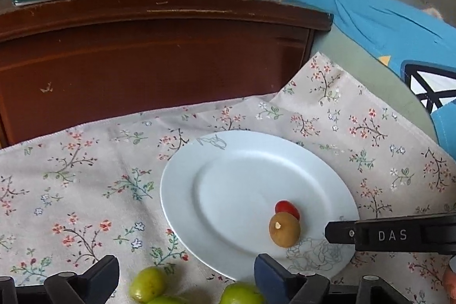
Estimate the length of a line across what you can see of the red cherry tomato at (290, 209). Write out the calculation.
True size ≈ 2.3 cm
Edges: (275, 205), (299, 212)
Size in pixels = √((299 − 275)² + (212 − 205)²) = 25 px
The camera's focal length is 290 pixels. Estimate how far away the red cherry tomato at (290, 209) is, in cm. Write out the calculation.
Depth = focal length × true size / size in pixels = 290 × 2.3 / 25 = 26.7 cm
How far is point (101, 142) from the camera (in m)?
0.32
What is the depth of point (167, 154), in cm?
32.6
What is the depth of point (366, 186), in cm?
32.4
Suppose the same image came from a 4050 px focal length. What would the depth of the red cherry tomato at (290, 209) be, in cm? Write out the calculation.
Depth = focal length × true size / size in pixels = 4050 × 2.3 / 25 = 372.6 cm
